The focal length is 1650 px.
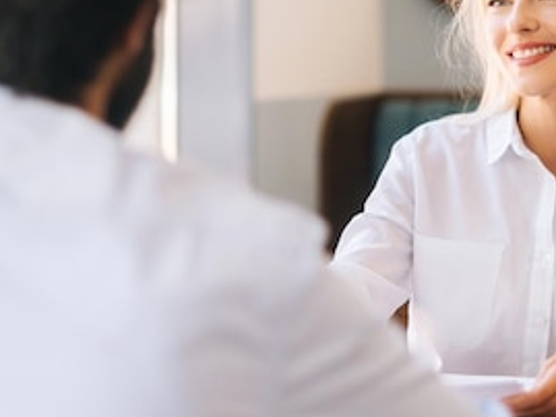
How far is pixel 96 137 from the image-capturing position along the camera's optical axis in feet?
3.23

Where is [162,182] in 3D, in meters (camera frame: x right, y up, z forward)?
(-0.07, 0.02, 0.96)

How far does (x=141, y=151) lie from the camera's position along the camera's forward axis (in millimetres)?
1013

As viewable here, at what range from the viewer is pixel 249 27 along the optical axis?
4.09 metres

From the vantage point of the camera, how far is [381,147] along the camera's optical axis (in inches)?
186

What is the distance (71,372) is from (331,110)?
3748mm

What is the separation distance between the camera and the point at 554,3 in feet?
7.78

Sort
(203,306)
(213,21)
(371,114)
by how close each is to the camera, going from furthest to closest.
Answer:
(371,114) > (213,21) > (203,306)

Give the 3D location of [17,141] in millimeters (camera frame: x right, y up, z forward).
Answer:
(-155, 40, 975)

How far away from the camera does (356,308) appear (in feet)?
3.23

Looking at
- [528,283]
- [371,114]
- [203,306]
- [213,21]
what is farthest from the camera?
[371,114]

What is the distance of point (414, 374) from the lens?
102 centimetres

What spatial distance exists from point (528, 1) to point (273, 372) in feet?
5.08

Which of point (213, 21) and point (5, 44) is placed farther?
point (213, 21)

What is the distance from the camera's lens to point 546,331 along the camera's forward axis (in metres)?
2.32

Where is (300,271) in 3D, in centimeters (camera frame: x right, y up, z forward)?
(1, -4, 94)

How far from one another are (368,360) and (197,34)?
3.17 meters

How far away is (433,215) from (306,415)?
147cm

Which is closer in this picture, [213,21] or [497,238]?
[497,238]

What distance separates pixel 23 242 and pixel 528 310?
151 cm

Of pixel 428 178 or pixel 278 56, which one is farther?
pixel 278 56

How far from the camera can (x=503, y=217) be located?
2.38 m

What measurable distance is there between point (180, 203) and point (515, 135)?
5.00ft
